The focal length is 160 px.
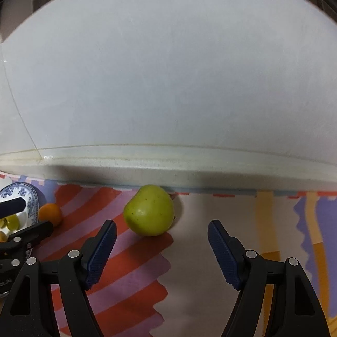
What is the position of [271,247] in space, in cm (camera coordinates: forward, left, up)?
(13.2, -11.4, -8.4)

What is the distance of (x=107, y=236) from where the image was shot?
94 millimetres

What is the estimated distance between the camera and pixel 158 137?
161 millimetres

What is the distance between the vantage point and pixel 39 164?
18.9 cm

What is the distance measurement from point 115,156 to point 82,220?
3.47 inches

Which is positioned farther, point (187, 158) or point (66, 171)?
point (66, 171)

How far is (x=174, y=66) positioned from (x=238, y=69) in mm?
52

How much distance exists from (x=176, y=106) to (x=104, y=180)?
0.125m

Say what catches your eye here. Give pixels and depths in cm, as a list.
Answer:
- round green apple (149, 210): 13.0 cm
- white tiled wall (173, 90): 12.5 cm

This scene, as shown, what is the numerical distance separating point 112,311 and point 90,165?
0.540 ft

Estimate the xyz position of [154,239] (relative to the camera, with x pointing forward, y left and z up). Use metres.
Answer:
(0.151, 0.014, -0.072)

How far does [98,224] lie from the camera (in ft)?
0.534

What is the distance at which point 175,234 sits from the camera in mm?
155

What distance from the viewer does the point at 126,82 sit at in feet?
0.400

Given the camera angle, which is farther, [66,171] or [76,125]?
[66,171]

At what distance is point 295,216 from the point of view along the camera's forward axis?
152mm

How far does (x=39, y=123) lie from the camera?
153mm

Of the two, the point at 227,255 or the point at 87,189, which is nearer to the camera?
the point at 227,255
